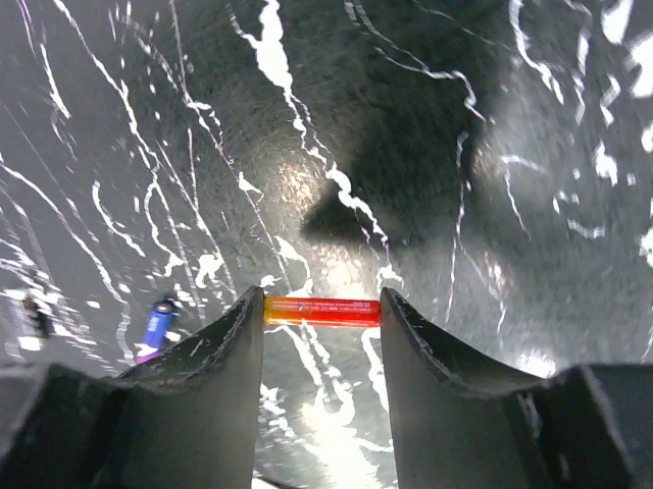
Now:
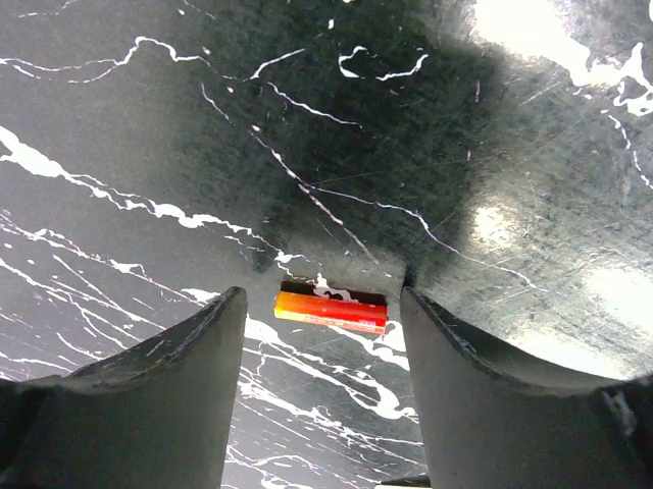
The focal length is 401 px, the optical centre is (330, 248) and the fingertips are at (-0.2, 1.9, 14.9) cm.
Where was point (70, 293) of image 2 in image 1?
[162, 165]
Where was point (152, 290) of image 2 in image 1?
[245, 219]
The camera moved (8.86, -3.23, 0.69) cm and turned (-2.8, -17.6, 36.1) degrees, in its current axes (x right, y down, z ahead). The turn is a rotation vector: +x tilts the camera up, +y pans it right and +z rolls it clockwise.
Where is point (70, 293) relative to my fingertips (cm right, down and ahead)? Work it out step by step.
Same point in image 1: (162, 165)
Lens distortion: small
Corrected for the turn = (162, 165) rotated by (2.8, 17.6, -36.1) degrees = (266, 224)
Disparity in x = 266 - 70 = 196 px
Pixels from centre = 266 - 330 = -64 px
Depth = (focal length × move right - pixels from centre × move ahead) / disparity = (401 × 8.86 - (-64) × 0.69) / 196 = (3552.86 - (-44.16)) / 196 = 3597.02 / 196 = 18.4 cm
Right of the camera = (x - centre x) × depth / focal length = (70 - 330) × 18.4 / 401 = -11.9 cm
Down from the camera = (y - centre y) × depth / focal length = (293 - 248) × 18.4 / 401 = 2.1 cm
From the fingertips = (right, down, depth) - fingertips = (-11.9, 2.1, 18.4) - (-0.2, 1.9, 14.9) = (-11.7, 0.2, 3.5) cm
If I closed now, would that point be between the fingertips? no
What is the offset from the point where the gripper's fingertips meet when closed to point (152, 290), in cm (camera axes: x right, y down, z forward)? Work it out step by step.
Same point in image 1: (245, 219)
Lens distortion: small
Corrected for the turn = (245, 219) rotated by (2.8, 17.6, -36.1) degrees = (355, 219)
Disparity in x = 355 - 152 = 203 px
Pixels from centre = 355 - 330 = 25 px
Depth = (focal length × move right - pixels from centre × move ahead) / disparity = (401 × 8.86 - 25 × 0.69) / 203 = (3552.86 - 17.25) / 203 = 3535.61 / 203 = 17.4 cm
Right of the camera = (x - centre x) × depth / focal length = (152 - 330) × 17.4 / 401 = -7.7 cm
Down from the camera = (y - centre y) × depth / focal length = (290 - 248) × 17.4 / 401 = 1.8 cm
From the fingertips = (right, down, depth) - fingertips = (-7.7, 1.8, 17.4) - (-0.2, 1.9, 14.9) = (-7.5, -0.1, 2.5) cm
If I closed now, would that point be between the fingertips? no
